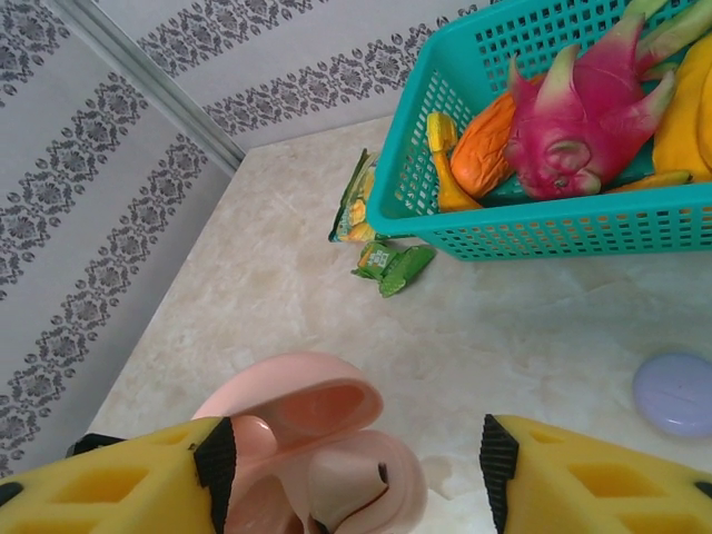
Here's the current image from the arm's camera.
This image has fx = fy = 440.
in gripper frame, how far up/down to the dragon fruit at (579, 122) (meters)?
up by 0.034 m
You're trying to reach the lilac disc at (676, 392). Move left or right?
right
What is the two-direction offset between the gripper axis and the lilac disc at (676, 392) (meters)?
right by 0.187 m; down by 0.101 m
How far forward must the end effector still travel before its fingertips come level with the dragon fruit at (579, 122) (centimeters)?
25.0 cm
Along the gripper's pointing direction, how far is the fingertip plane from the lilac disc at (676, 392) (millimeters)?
128 mm
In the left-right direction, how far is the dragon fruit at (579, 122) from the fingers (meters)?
right by 0.156 m
